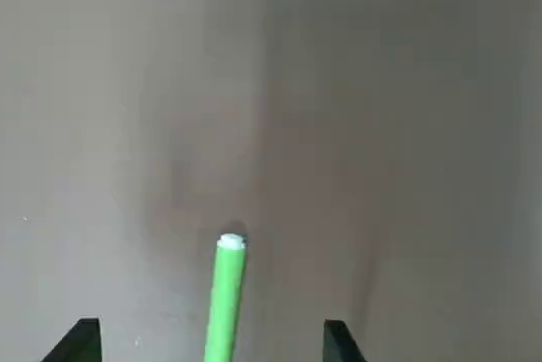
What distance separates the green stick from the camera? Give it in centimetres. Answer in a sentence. The z-distance from the camera to the green stick is 20.0 centimetres.
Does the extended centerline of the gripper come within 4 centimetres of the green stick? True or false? true
